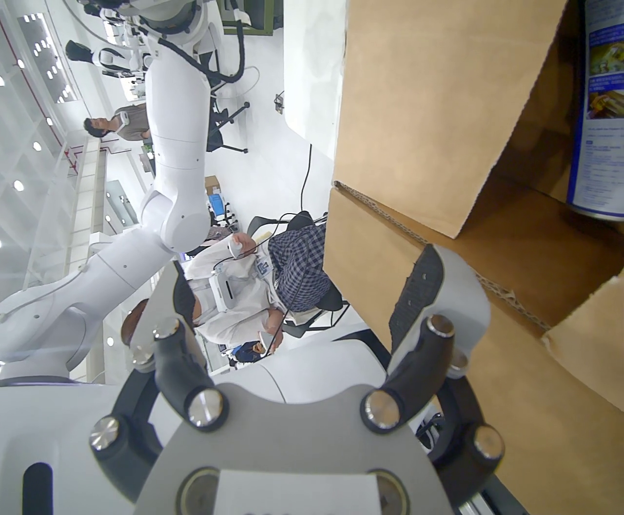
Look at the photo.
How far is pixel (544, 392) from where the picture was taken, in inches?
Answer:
4.4 in
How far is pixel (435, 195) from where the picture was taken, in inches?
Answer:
6.0 in
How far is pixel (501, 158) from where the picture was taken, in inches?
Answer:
8.5 in
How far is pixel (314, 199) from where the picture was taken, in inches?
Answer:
69.7 in
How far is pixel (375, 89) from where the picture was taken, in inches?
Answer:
6.1 in
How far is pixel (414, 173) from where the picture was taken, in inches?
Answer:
6.2 in
